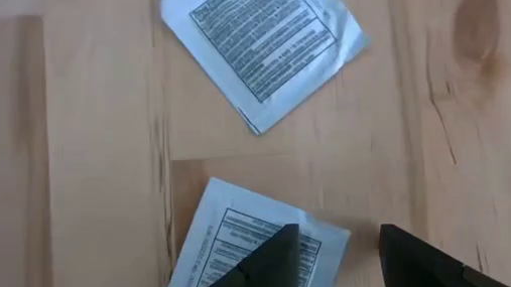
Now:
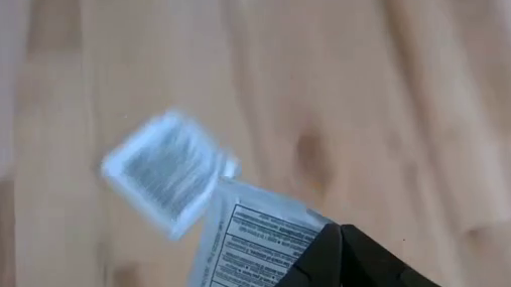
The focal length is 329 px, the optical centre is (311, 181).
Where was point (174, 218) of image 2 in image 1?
[261, 100]
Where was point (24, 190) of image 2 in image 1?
[56, 34]
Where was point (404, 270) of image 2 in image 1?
on the gripper
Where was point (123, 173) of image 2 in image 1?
[191, 25]
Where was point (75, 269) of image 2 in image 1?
[121, 154]
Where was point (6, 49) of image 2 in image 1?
out of view
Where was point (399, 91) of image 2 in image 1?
out of view
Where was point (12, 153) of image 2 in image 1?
out of view
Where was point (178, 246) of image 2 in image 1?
[263, 142]
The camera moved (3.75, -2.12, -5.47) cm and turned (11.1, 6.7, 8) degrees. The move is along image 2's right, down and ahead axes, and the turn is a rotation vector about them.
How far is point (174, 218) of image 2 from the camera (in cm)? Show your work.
In image 1: (261, 100)
Lens distortion: small
Without the rotation = (261, 100) rotated by (-11.1, -6.7, -8) degrees = (216, 174)
Parallax in y = 174 - 218 = -44 px
Pixels from centre = 174 - 181 = -7 px
Depth = (focal length * move down - pixels from centre * move ahead) / parallax = (329 * (-2.12) - (-7) * (-5.47)) / (-44) = (-697.48 - 38.29) / (-44) = -735.77 / (-44) = 16.7 cm
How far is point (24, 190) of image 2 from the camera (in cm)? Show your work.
In image 1: (56, 34)
Lens distortion: small
Without the rotation = (56, 34) rotated by (-11.1, -6.7, -8) degrees = (-9, 134)
Parallax in y = 134 - 190 = -56 px
Pixels from centre = 134 - 181 = -47 px
Depth = (focal length * move down - pixels from centre * move ahead) / parallax = (329 * (-2.12) - (-47) * (-5.47)) / (-56) = (-697.48 - 257.09) / (-56) = -954.57 / (-56) = 17.0 cm
